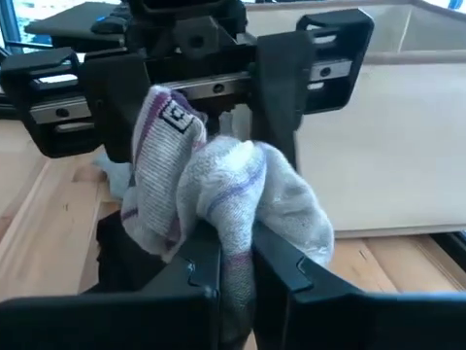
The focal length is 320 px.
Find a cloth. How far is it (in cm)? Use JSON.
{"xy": [225, 180], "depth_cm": 9.1}
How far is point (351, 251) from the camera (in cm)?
35.2
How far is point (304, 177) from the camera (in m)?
0.31
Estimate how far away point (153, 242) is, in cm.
11.2
